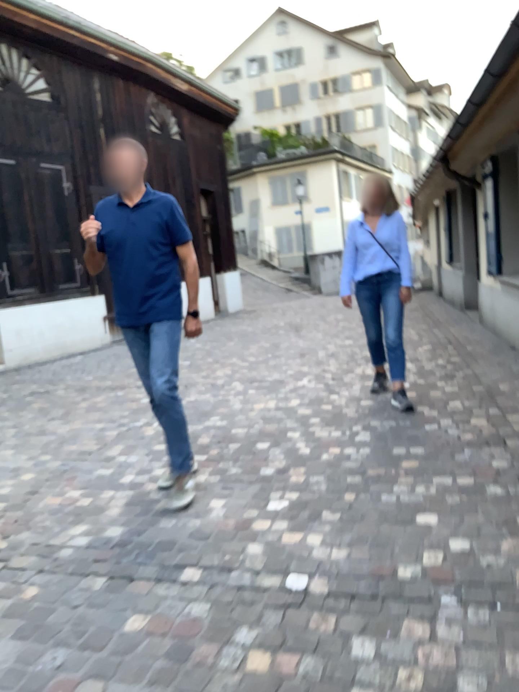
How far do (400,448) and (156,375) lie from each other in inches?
57.0

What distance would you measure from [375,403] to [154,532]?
220cm

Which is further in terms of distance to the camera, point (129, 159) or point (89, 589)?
point (129, 159)

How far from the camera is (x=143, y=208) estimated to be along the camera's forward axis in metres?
3.00

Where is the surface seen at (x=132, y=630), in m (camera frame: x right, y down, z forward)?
(-0.43, 1.00, 2.01)

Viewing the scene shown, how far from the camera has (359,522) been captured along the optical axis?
2.55m

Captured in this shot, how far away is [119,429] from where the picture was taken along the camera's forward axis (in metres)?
4.36

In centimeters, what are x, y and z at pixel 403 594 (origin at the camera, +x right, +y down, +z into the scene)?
(50, 89, 203)

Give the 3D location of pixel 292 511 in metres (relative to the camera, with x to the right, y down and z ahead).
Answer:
(0.16, 0.81, 2.73)

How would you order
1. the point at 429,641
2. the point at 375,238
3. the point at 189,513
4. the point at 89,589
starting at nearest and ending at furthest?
the point at 429,641, the point at 89,589, the point at 189,513, the point at 375,238

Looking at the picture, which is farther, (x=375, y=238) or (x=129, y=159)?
(x=375, y=238)

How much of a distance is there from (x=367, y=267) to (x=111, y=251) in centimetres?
197

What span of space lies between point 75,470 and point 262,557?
168cm

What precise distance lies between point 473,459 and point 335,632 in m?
1.50

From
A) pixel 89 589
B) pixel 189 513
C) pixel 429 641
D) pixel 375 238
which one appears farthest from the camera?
pixel 375 238

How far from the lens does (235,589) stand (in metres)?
2.16

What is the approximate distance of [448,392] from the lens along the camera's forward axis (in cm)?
438

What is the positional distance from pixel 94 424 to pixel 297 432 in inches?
66.7

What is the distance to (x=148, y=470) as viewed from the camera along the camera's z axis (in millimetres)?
3449

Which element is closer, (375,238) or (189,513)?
(189,513)

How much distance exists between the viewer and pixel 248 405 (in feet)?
15.3

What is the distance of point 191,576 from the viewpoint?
228 centimetres

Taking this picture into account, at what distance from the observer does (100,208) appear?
3066mm
